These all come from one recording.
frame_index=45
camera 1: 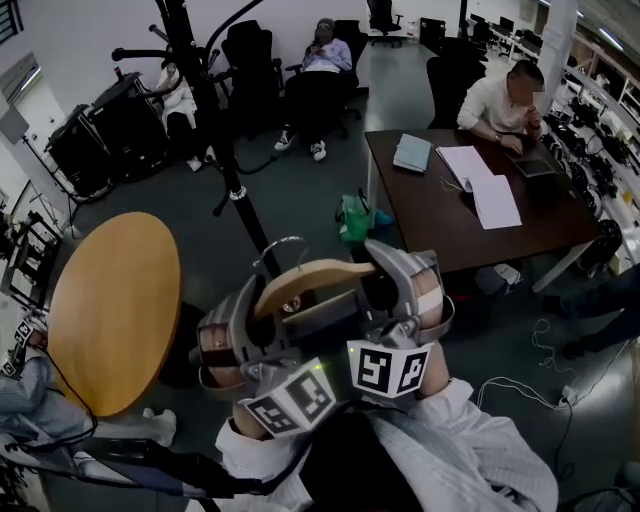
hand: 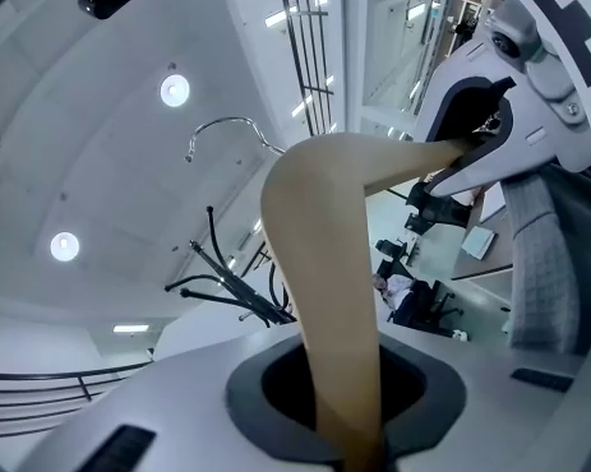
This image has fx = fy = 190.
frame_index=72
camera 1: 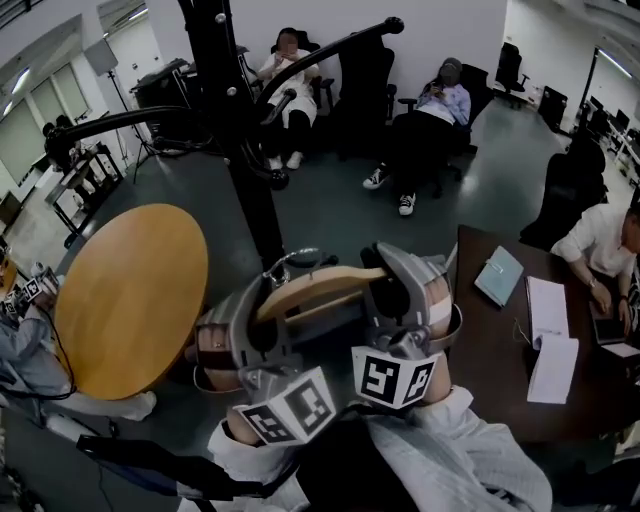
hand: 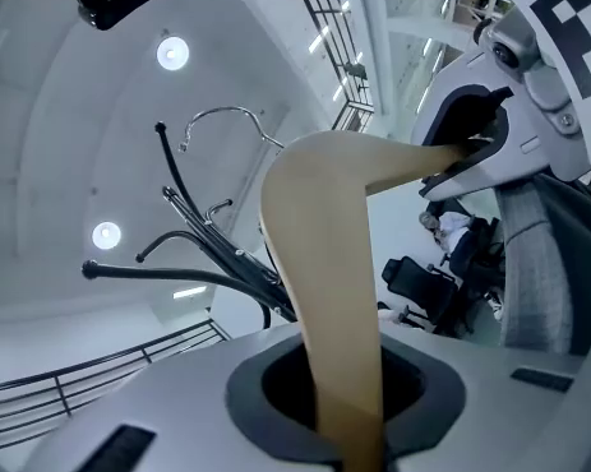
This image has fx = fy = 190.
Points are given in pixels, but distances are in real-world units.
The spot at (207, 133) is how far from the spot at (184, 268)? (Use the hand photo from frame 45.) 3.87 metres
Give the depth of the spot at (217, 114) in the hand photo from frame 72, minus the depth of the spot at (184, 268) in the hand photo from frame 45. -1.61 metres
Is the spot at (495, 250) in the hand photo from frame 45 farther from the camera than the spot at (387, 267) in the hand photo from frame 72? No
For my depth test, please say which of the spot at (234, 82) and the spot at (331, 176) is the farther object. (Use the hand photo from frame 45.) The spot at (234, 82)
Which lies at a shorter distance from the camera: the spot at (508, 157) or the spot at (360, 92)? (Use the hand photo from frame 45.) The spot at (508, 157)
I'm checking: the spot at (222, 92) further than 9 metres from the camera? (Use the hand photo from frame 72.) No
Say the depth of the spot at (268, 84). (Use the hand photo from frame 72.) 4.45 metres
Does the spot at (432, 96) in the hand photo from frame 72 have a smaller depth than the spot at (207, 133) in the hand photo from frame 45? Yes
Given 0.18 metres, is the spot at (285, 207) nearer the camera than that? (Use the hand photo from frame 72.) Yes
